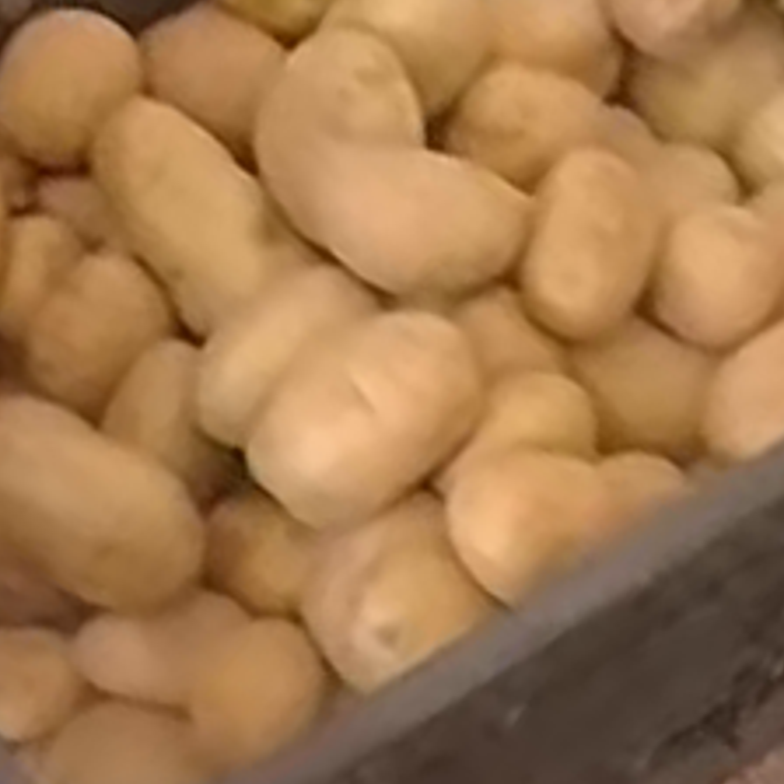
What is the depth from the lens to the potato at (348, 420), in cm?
63.0
